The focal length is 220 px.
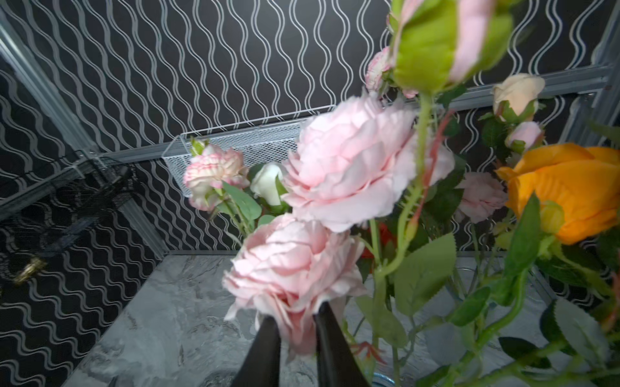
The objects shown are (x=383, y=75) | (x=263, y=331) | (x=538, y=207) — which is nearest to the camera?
(x=263, y=331)

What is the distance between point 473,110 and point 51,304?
1.115m

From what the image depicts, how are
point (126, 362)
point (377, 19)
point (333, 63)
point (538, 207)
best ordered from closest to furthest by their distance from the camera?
1. point (538, 207)
2. point (377, 19)
3. point (333, 63)
4. point (126, 362)

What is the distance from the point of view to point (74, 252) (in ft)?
2.078

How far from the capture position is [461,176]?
268mm

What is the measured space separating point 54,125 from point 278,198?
31.04 inches

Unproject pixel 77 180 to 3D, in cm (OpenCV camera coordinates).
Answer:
(-66.0, -2.1, 64.5)

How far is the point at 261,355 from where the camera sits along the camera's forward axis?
64 mm

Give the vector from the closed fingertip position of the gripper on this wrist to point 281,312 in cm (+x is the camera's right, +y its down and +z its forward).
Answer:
(-0.6, -0.6, -1.2)

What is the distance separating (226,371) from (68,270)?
538 mm

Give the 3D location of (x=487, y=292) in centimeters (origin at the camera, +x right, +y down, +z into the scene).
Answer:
(13.2, 6.9, 15.2)

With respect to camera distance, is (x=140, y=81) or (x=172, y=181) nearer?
(x=140, y=81)

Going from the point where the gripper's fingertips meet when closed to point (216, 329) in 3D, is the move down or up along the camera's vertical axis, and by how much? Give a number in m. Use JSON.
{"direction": "down", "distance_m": 0.298}

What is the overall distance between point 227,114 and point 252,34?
18.1cm

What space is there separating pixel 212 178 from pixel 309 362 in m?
0.447

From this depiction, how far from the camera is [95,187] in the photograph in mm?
693

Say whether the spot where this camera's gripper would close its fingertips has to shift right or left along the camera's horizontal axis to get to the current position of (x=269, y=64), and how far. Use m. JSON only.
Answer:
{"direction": "left", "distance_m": 0.062}

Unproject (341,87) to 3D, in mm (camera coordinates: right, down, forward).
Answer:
(93, -203, 468)

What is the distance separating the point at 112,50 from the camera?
523mm

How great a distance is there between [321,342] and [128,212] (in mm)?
941

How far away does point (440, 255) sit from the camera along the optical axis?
0.158 metres

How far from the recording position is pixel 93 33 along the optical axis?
1.674ft

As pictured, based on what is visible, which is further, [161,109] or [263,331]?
[161,109]

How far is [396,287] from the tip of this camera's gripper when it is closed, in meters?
0.116

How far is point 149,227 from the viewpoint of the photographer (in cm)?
83.6

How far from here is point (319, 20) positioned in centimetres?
41.6

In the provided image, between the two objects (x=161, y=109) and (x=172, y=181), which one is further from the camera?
(x=172, y=181)
